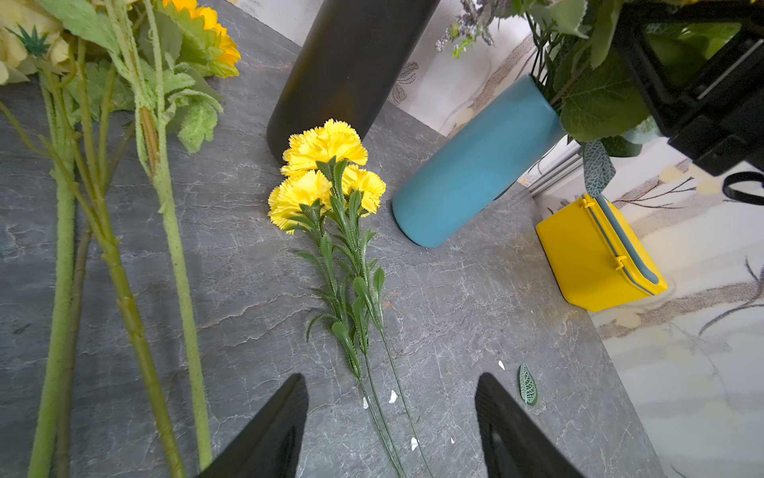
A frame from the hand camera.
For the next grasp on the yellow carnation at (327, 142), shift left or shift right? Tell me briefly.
Confirmed: left.

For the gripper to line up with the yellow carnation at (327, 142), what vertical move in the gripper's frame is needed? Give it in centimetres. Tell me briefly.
A correction of 5.3 cm up.

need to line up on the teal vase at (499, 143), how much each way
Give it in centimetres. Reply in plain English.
11.1 cm to the right and 4.5 cm up, then it's aligned.

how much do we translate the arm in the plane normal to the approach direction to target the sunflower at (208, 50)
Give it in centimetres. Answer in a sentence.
That's 17.5 cm to the left and 12.2 cm up.

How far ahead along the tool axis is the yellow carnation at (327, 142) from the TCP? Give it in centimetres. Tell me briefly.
17.1 cm forward.

